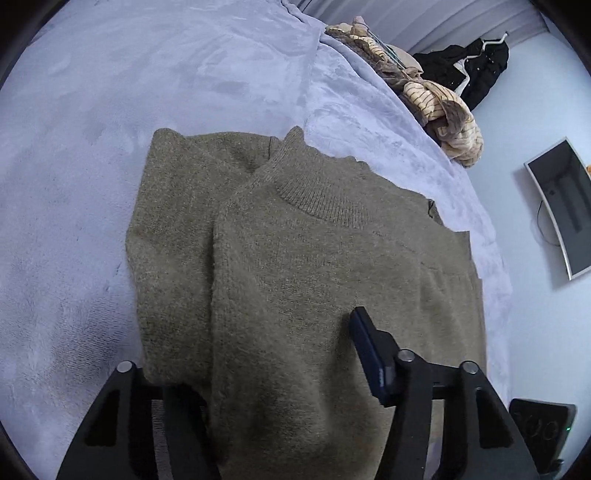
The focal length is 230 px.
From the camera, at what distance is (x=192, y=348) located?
0.256 feet

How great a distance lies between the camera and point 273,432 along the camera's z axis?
0.223ft

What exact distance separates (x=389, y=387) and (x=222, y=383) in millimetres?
60

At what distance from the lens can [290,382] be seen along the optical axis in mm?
80

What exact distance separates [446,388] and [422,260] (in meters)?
0.162

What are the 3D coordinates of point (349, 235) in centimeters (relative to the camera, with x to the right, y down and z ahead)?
(3.5, -1.2, 15.4)

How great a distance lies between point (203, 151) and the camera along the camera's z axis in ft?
0.435

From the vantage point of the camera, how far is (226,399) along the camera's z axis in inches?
2.74

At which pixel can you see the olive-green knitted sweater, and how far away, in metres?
[314,258], 0.134 metres

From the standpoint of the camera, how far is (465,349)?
7.88 inches

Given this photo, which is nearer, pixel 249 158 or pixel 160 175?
pixel 160 175

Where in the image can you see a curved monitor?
[561, 206]

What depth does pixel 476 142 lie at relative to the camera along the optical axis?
19.58 inches

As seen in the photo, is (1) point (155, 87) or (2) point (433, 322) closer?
(1) point (155, 87)

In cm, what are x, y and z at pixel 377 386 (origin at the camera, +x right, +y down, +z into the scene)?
(2.8, 4.7, 6.7)

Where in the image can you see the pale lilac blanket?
[166, 74]

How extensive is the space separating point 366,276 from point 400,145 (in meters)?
0.250

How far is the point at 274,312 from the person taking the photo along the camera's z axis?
0.369 feet

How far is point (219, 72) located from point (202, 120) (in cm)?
8.3

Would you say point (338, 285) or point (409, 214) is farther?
point (409, 214)
